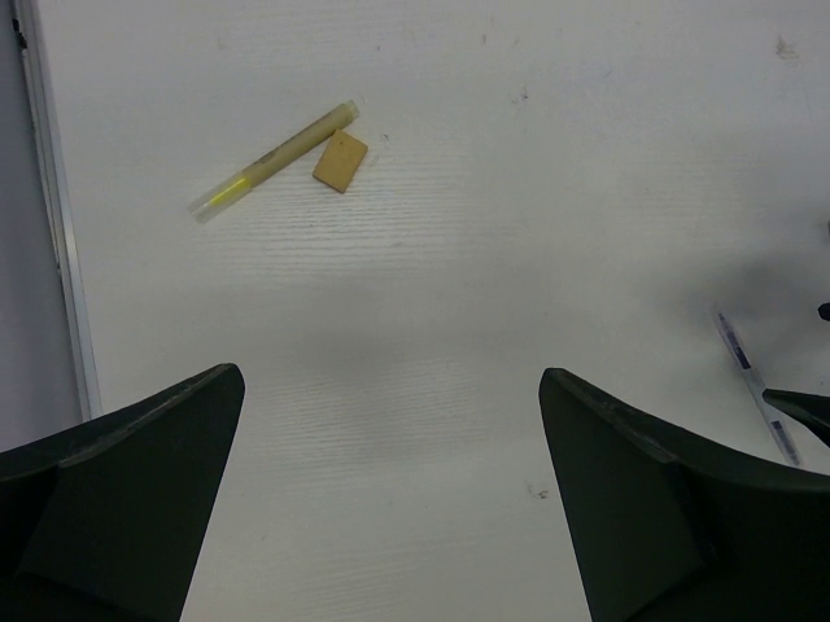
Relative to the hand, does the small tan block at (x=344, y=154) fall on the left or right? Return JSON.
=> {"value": "left"}
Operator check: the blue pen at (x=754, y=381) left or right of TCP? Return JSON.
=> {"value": "right"}
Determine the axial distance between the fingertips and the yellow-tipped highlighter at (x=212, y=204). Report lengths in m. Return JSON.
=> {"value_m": 0.170}
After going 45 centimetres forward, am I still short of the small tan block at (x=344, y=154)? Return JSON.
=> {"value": false}
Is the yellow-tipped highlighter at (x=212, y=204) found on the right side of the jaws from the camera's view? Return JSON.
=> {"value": false}
